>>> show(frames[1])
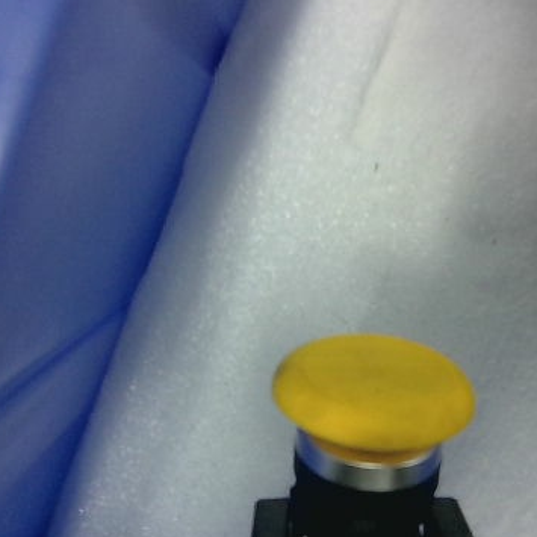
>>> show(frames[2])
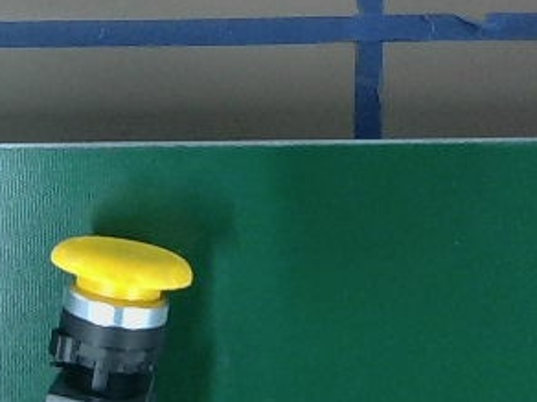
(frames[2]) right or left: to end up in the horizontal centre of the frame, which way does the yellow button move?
right
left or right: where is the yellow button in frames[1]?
right
